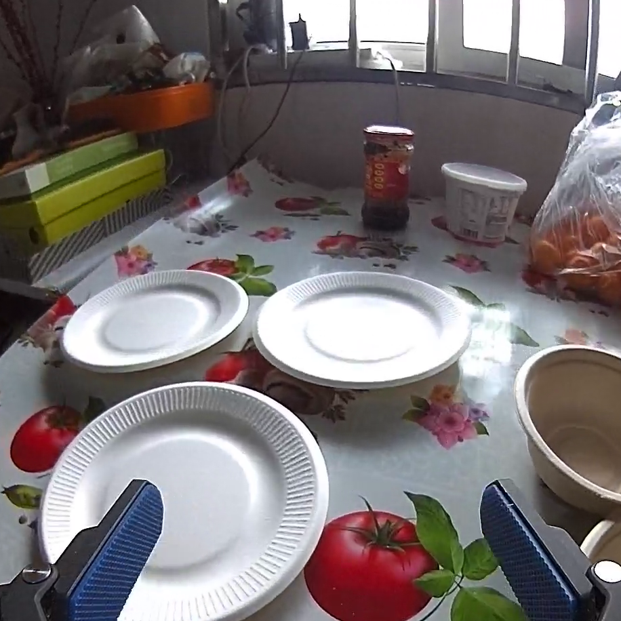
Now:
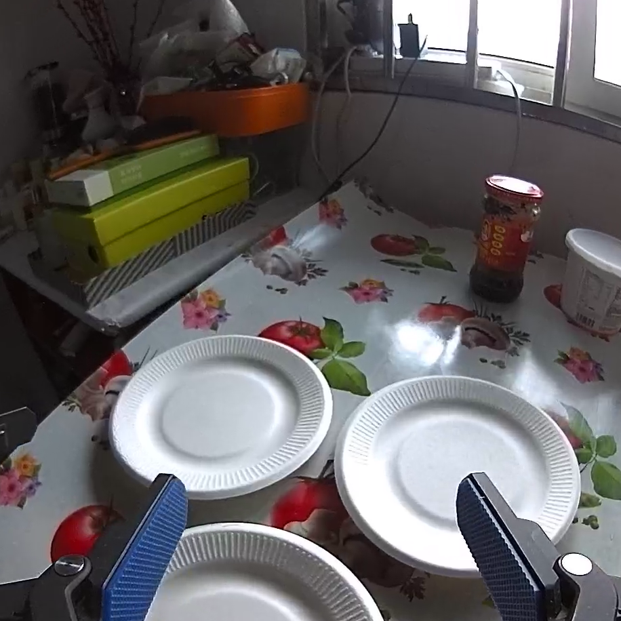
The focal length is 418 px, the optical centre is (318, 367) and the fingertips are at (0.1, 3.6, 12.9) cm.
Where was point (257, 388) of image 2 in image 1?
[184, 302]
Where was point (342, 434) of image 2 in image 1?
[259, 319]
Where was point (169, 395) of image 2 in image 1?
[109, 318]
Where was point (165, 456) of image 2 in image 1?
[110, 354]
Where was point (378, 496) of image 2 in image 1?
[296, 350]
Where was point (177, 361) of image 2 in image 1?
[114, 294]
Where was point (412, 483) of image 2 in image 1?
[324, 341]
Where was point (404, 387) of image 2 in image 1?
[307, 282]
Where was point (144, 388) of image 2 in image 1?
[88, 315]
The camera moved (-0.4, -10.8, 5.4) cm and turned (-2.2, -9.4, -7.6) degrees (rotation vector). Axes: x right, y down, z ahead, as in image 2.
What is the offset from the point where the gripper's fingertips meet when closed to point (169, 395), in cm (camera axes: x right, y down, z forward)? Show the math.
Match in image 1: (109, 318)
Lens distortion: too large to triangulate
Estimated depth: about 33.9 cm
Right of the camera: about -12.7 cm
Down from the camera: about 2.4 cm
From the fingertips = (right, down, depth) - fingertips = (-12.7, 2.4, 33.9) - (0.1, 3.6, 12.9) = (-12.8, -1.2, 21.0) cm
Would closing now pinch that exact spot? no
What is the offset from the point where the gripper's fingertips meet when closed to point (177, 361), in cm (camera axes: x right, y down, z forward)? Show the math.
Match in image 1: (114, 294)
Lens distortion: too large to triangulate
Estimated depth: about 36.1 cm
Right of the camera: about -12.7 cm
Down from the camera: about -0.6 cm
From the fingertips = (right, down, depth) - fingertips = (-12.7, -0.6, 36.1) - (0.1, 3.6, 12.9) = (-12.8, -4.2, 23.2) cm
Would closing now pinch that exact spot? no
